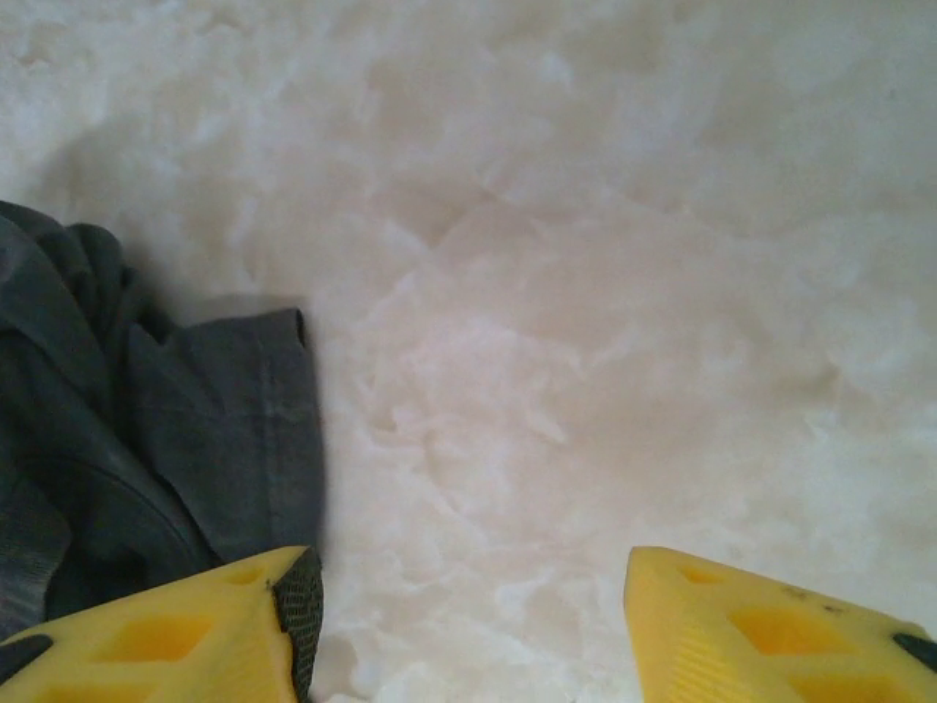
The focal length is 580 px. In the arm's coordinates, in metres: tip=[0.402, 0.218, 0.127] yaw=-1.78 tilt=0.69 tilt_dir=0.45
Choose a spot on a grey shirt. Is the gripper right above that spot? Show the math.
Grey shirt: pixel (221, 425)
Where the gripper would land: (619, 485)
Offset right in the picture ≈ -0.160 m
Offset up in the picture ≈ 0.018 m
Picture right, in the arm's axes = (cos(yaw), sin(yaw)) = (cos(-1.78), sin(-1.78)) = (-0.208, -0.978)
Picture up, in the arm's axes = (-sin(yaw), cos(yaw)) = (0.978, -0.208)
Move = offset right * picture right + offset up * picture up = -0.160 * (-0.208, -0.978) + 0.018 * (0.978, -0.208) = (0.051, 0.153) m
Goal = tip + move = (0.402, 0.218) + (0.051, 0.153) = (0.453, 0.371) m
Length of the move = sqrt(0.051^2 + 0.153^2) = 0.161 m
Lined up (within 0.02 m)? 0.161 >= 0.02, so no
